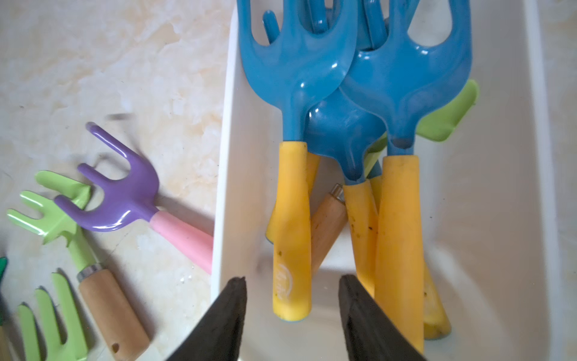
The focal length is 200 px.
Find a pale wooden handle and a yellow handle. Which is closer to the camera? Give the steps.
Pale wooden handle: pixel (127, 340), depth ≈ 17.0 cm
Yellow handle: pixel (291, 257), depth ≈ 12.0 cm
Compare the depths: 12.0 < 17.0
Closer to the camera: yellow handle
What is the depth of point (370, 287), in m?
0.13
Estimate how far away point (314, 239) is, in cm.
14.3
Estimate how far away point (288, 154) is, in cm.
11.9
